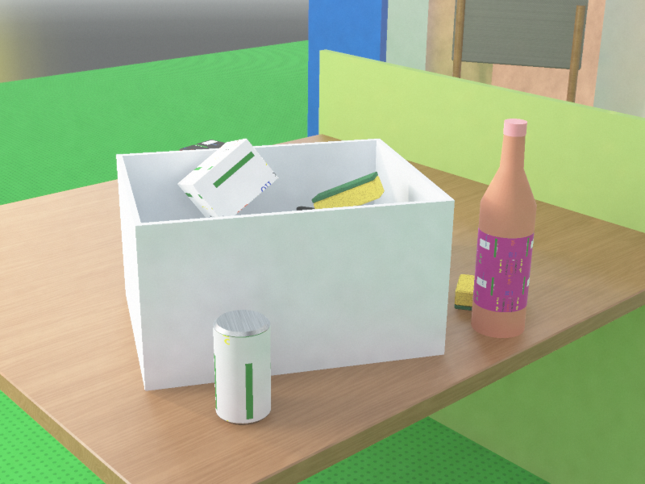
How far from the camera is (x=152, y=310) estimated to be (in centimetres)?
116.4

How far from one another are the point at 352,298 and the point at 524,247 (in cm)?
25.4

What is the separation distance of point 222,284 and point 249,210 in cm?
30.7

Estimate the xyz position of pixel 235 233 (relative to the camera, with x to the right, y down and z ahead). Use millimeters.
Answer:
(-105, -10, 1157)

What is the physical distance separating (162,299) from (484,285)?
45.1 centimetres

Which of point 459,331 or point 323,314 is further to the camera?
point 459,331

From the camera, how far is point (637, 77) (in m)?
4.07

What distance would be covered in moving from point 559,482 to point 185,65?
4.68m

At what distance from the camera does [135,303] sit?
125.3cm

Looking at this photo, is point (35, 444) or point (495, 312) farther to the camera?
point (35, 444)

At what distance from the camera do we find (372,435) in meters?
1.14

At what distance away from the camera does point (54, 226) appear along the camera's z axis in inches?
68.28

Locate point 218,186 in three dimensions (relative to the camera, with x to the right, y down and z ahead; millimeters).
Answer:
(-137, -72, 1259)

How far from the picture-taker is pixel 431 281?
4.113 ft

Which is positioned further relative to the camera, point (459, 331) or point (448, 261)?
point (459, 331)

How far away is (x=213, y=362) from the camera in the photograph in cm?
121.2

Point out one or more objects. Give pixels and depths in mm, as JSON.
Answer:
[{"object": "bottle", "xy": [505, 242], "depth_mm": 1296}, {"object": "sponge", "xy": [351, 193], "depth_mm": 1319}]

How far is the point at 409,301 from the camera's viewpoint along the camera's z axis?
1256mm
